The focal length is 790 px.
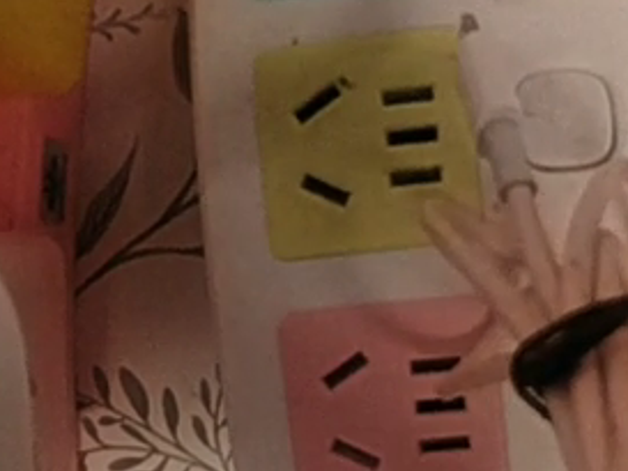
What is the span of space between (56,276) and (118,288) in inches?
0.68

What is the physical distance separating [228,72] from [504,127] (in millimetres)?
45

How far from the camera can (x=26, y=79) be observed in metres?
0.12

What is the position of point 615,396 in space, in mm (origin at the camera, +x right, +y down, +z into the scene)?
(36, 19, 88)

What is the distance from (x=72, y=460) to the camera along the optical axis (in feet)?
0.51

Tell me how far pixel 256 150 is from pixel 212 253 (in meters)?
0.02

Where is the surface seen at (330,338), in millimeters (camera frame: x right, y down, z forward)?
(2, 16, 122)

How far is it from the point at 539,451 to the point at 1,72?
10.1 cm

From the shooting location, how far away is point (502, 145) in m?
0.12

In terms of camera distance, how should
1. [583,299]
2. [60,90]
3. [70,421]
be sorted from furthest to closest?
[70,421]
[60,90]
[583,299]

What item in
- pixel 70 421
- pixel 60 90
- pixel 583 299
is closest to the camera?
pixel 583 299

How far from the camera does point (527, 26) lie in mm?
115

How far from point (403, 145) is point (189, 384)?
0.233ft

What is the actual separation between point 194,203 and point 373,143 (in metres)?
0.05

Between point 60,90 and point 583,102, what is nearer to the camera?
point 583,102

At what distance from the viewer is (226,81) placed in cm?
12.6

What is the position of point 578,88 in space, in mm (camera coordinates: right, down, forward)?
(40, -23, 114)

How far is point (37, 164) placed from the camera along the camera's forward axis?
13.9cm

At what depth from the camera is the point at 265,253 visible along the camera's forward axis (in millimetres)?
124

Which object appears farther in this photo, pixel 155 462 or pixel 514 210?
pixel 155 462

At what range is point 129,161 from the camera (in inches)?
6.36

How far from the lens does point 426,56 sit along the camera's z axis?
119 millimetres
